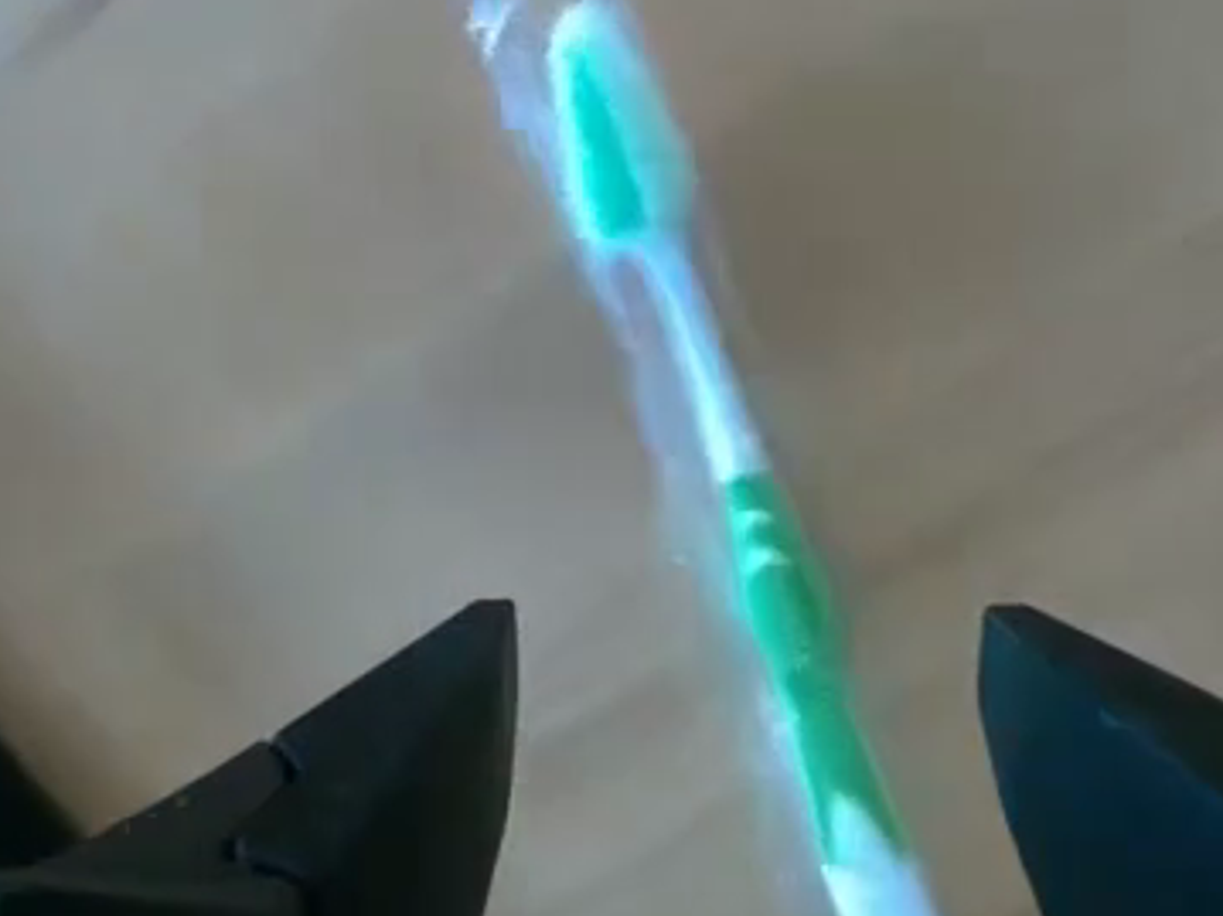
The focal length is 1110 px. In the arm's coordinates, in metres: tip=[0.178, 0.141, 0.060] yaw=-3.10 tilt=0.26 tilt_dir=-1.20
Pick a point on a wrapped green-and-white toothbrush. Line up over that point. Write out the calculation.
Wrapped green-and-white toothbrush: at (723, 505)
Where the gripper would land: (745, 563)
Offset right in the picture ~ -0.004 m
Offset up in the picture ~ 0.009 m
Picture right, in the arm's axes = (cos(yaw), sin(yaw)) = (cos(-3.10), sin(-3.10)) = (-0.999, -0.042)
Picture up, in the arm's axes = (-sin(yaw), cos(yaw)) = (0.042, -0.999)
Move = offset right * picture right + offset up * picture up = -0.004 * (-0.999, -0.042) + 0.009 * (0.042, -0.999) = (0.004, -0.009) m
Goal = tip + move = (0.178, 0.141) + (0.004, -0.009) = (0.182, 0.132) m
Distance to move = sqrt(0.004**2 + (-0.009)**2) = 0.010 m
Lined up before the move (within 0.02 m)? 0.010 < 0.02, so yes
